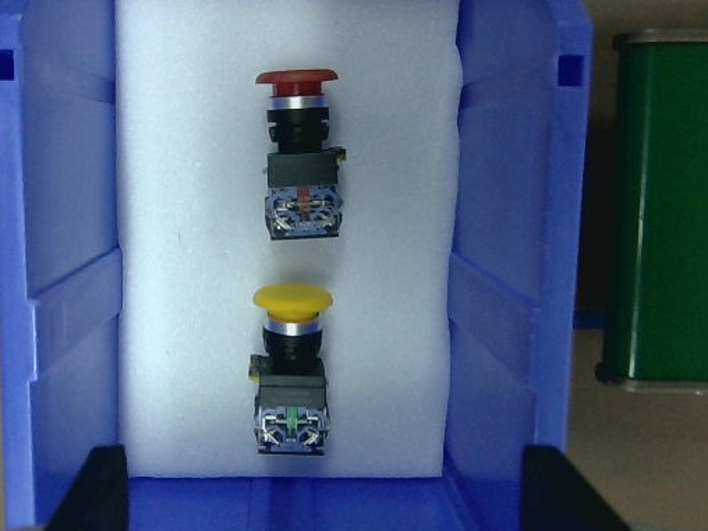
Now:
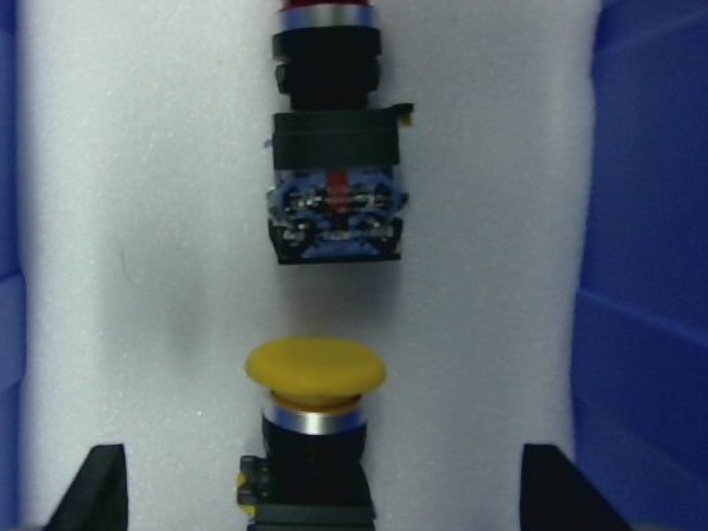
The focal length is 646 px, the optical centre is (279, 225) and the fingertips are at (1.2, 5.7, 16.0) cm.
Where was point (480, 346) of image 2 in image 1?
[391, 287]
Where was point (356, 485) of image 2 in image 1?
[316, 364]
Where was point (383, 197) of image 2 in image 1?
[329, 202]
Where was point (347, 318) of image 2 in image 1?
[312, 270]
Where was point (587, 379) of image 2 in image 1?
[456, 308]
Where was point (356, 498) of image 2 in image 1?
[316, 371]
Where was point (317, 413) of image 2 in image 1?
[293, 323]
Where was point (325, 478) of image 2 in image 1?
[298, 360]
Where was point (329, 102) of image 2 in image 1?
[300, 147]
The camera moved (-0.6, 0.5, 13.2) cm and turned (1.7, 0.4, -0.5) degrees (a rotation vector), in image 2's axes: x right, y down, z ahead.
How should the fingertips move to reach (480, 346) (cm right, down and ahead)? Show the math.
Same point in image 1: (391, 287)
Lens distortion: small
With the camera's turn undone = (391, 287) rotated by (-1.7, -0.4, 0.5) degrees = (386, 307)
Parallax in x = 386 - 480 = -94 px
Pixels from centre = 386 - 279 = 107 px
Depth = (focal length * move right - pixels from centre * move ahead) / parallax = (646 * (-0.6) - 107 * 13.2) / (-94) = (-387.6 - 1412.4) / (-94) = -1800 / (-94) = 19.1 cm
Right of the camera = (x - centre x) * depth / focal length = (480 - 279) * 19.1 / 646 = 5.9 cm
Down from the camera = (y - centre y) * depth / focal length = (346 - 225) * 19.1 / 646 = 3.6 cm
Offset = (right, down, depth) - fingertips = (5.9, 3.6, 19.1) - (1.2, 5.7, 16.0) = (4.7, -2.1, 3.1) cm
If I closed now, would that point be between the fingertips? no
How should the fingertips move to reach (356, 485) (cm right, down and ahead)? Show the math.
Same point in image 1: (316, 364)
Lens distortion: small
With the camera's turn undone = (316, 364) rotated by (-1.7, -0.4, 0.5) degrees = (310, 384)
Parallax in y = 384 - 485 = -101 px
Pixels from centre = 384 - 225 = 159 px
Depth = (focal length * move down - pixels from centre * move ahead) / parallax = (646 * 0.5 - 159 * 13.2) / (-101) = (323 - 2098.8) / (-101) = -1775.8 / (-101) = 17.6 cm
Right of the camera = (x - centre x) * depth / focal length = (356 - 279) * 17.6 / 646 = 2.1 cm
Down from the camera = (y - centre y) * depth / focal length = (485 - 225) * 17.6 / 646 = 7.1 cm
Offset = (right, down, depth) - fingertips = (2.1, 7.1, 17.6) - (1.2, 5.7, 16.0) = (0.9, 1.4, 1.6) cm
If I closed now, would that point be between the fingertips? maybe
